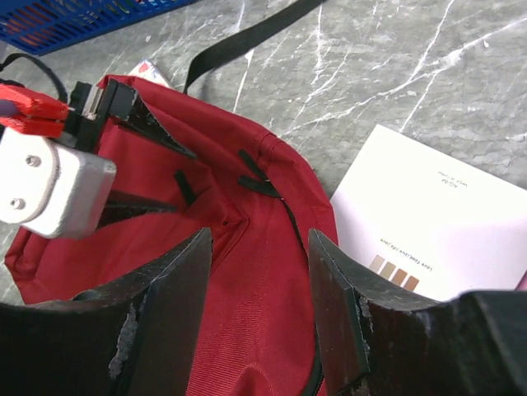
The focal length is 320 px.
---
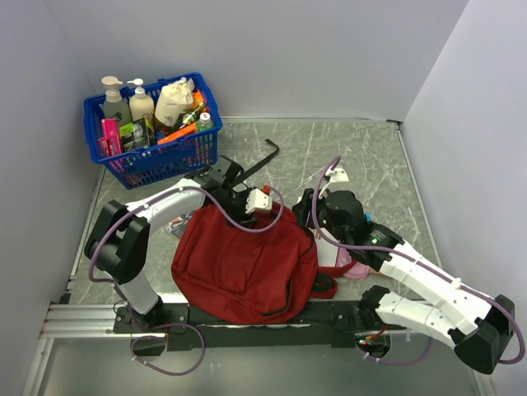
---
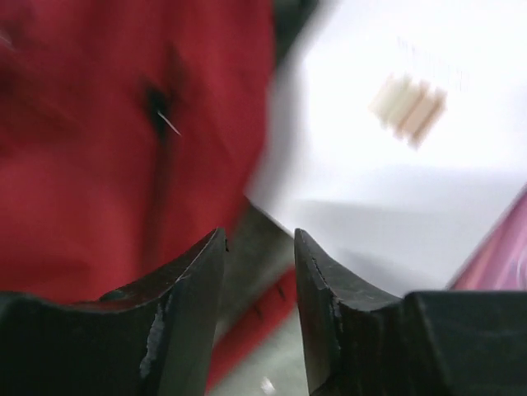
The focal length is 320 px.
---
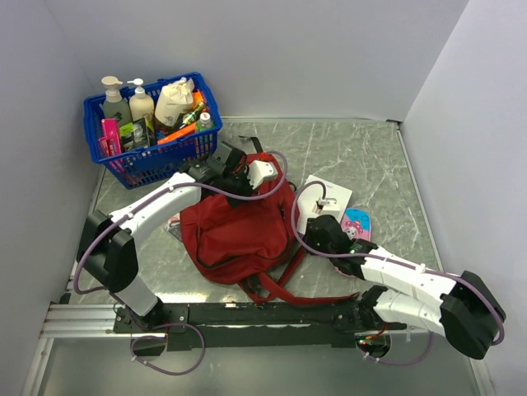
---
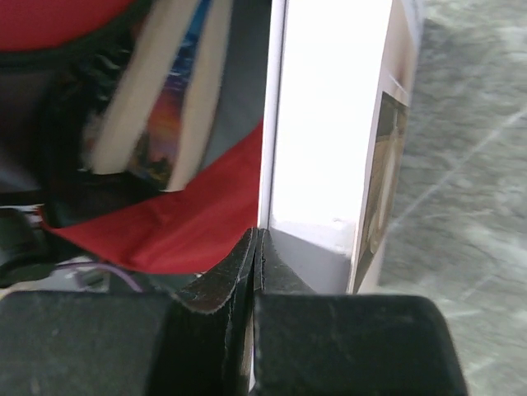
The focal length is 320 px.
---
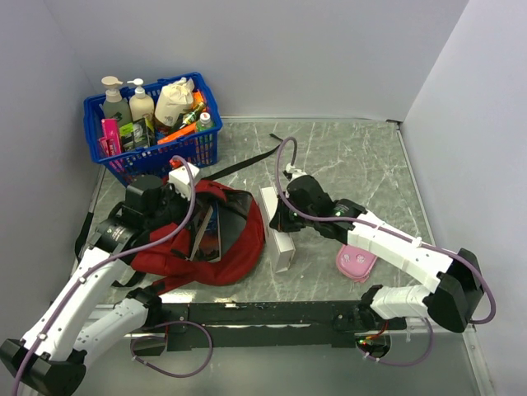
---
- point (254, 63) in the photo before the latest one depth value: 28.9 cm
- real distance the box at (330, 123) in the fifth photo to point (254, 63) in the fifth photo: 19.2 cm
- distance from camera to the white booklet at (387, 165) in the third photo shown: 18.8 cm
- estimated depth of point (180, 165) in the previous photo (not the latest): 30.7 cm
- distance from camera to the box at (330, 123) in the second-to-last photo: 12.4 cm
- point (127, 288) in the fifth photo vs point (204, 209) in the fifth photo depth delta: 16.1 cm
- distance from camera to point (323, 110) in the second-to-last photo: 12.4 cm
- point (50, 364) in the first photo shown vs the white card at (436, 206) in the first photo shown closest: point (50, 364) in the first photo shown
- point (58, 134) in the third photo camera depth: 19.0 cm
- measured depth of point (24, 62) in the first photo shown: 56.4 cm
